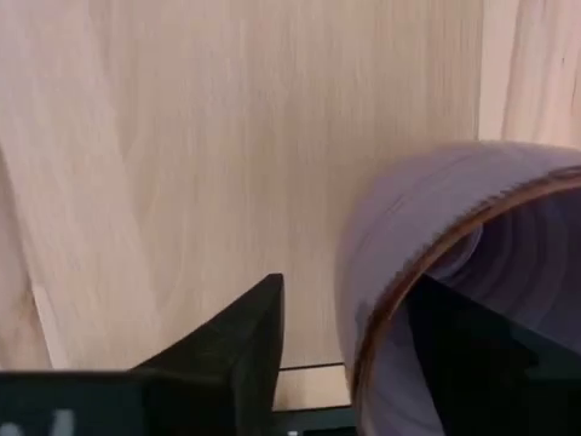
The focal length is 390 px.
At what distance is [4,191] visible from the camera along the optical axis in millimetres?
319

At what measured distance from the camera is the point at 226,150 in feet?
0.544

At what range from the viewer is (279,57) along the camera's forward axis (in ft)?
0.510

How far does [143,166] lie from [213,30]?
6.1 cm

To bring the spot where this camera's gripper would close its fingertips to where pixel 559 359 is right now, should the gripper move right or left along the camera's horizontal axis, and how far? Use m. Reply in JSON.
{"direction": "right", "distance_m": 0.025}

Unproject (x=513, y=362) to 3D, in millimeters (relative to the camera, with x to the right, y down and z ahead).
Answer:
(35, 22, 58)

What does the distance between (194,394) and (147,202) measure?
139 millimetres

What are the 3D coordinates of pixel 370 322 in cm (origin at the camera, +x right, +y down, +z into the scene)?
(1.6, 2.1, 7.7)

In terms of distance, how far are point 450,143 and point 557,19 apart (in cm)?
20.8

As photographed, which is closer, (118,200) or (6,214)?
(118,200)

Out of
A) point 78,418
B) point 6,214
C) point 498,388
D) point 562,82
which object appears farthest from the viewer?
point 6,214

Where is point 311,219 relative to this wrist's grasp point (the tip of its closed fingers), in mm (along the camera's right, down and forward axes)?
(-7, -18, 68)

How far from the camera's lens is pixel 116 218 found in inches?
6.83

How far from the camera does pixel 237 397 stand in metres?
0.061

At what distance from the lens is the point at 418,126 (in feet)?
0.540

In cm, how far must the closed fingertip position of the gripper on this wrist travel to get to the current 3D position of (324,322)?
9.0

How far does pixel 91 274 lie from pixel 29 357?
250 millimetres

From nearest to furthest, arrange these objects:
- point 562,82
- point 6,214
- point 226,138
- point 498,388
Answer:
point 498,388 < point 226,138 < point 562,82 < point 6,214

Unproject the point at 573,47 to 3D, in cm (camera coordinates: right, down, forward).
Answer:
(21.6, -13.0, 28.6)

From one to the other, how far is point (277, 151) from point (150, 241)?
0.069 metres

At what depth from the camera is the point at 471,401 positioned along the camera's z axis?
0.071 metres

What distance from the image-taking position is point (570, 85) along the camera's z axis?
294 millimetres

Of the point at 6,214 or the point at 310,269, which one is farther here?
the point at 6,214

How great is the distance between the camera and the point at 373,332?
0.076 m

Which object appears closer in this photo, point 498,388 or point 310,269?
point 498,388

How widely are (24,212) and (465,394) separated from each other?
18.1cm

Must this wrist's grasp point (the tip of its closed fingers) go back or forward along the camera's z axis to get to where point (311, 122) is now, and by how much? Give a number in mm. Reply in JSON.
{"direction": "forward", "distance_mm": 55}
